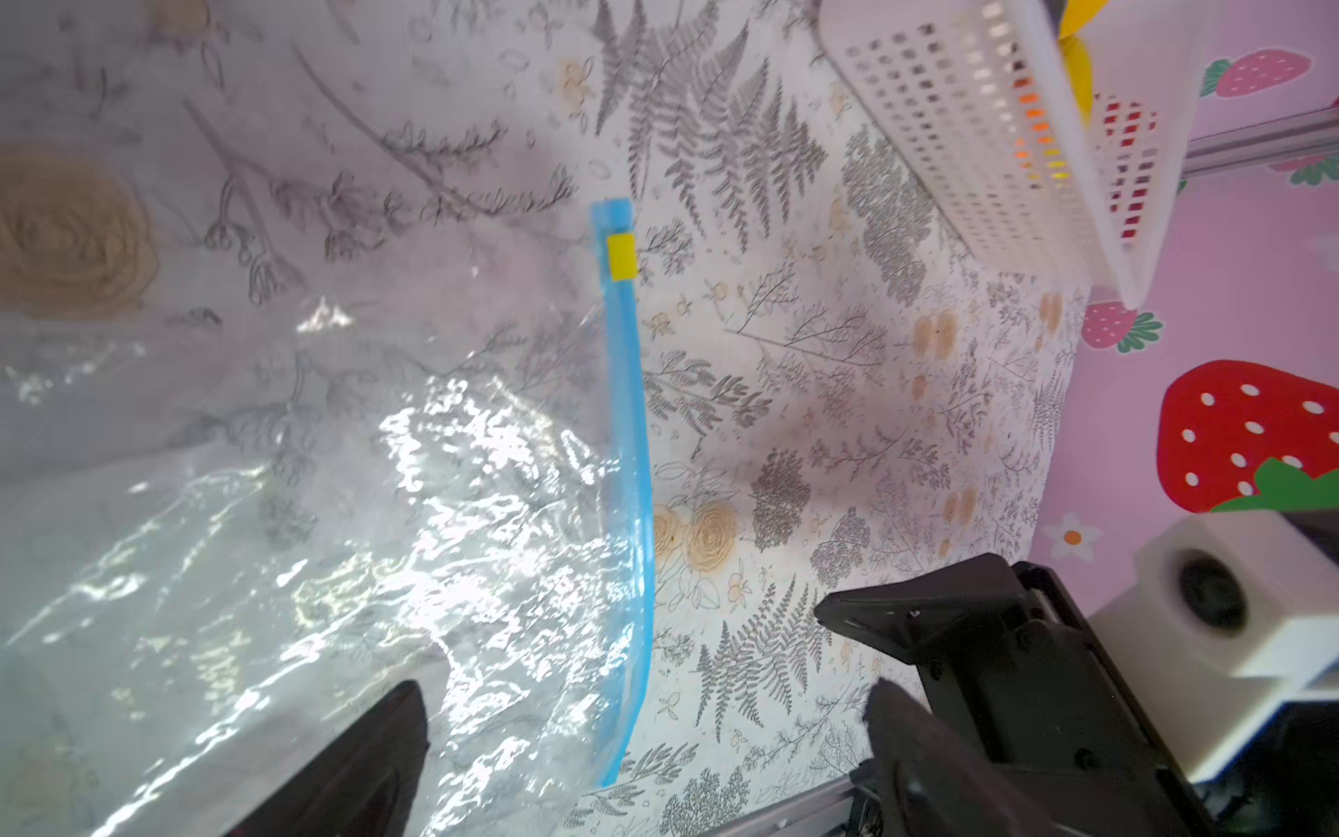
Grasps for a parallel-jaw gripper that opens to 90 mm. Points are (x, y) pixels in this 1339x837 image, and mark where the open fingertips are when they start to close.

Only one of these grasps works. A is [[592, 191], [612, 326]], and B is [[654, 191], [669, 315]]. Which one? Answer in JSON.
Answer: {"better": "A", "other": "misses"}

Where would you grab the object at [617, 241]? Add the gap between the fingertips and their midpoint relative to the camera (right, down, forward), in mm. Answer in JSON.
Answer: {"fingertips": [[574, 257], [639, 264]], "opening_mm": 32, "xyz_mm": [-18, -72, 202]}

